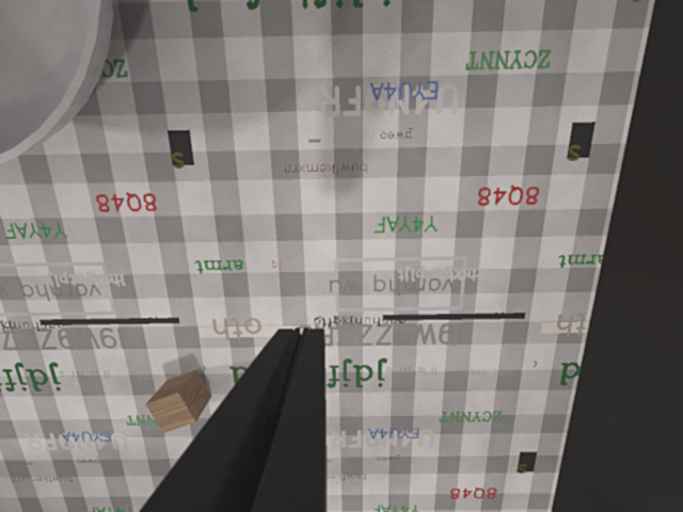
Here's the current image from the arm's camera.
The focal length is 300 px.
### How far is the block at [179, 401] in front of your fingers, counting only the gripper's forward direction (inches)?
2.1 in

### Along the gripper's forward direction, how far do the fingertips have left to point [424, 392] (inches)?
3.0 in

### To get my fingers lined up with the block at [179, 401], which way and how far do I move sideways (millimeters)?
left by 78 mm

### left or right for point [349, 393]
right

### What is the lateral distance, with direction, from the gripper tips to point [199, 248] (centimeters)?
left by 6.7 cm

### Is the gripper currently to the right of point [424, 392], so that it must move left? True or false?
false

